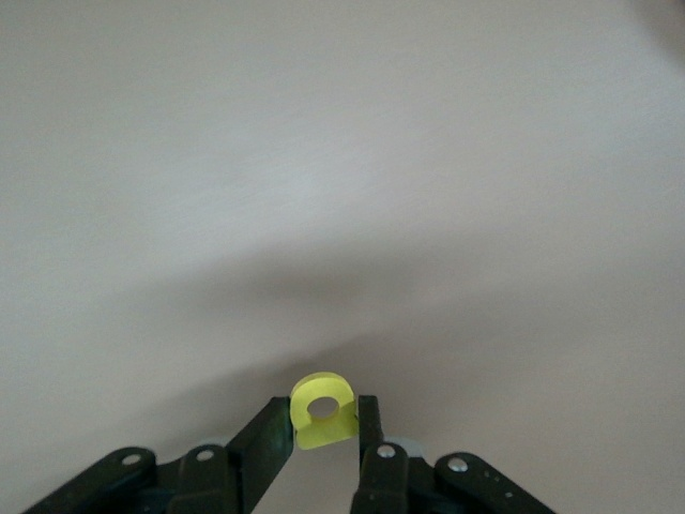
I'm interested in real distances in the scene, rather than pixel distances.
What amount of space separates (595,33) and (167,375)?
30.3 cm

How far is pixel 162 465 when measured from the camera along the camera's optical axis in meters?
0.112

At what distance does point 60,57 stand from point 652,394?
14.98 inches

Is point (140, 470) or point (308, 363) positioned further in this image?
point (308, 363)

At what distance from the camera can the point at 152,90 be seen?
0.208 meters

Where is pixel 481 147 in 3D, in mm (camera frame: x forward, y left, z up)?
(230, -75, 64)

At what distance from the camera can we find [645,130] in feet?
0.789

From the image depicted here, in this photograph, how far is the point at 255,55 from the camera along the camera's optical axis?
21.3cm

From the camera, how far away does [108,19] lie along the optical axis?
203 millimetres

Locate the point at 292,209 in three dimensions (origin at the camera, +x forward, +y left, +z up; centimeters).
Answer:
(22.1, 2.8, 2.8)

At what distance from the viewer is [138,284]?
0.215 meters

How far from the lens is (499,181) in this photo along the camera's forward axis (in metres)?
0.233

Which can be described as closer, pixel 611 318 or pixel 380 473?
pixel 380 473

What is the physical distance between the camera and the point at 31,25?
200 mm

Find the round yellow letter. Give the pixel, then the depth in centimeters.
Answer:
(324, 408), 16.2 centimeters

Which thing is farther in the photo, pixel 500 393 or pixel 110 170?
pixel 500 393

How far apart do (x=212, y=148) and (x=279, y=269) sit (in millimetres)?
72

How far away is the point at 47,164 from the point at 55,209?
0.022m
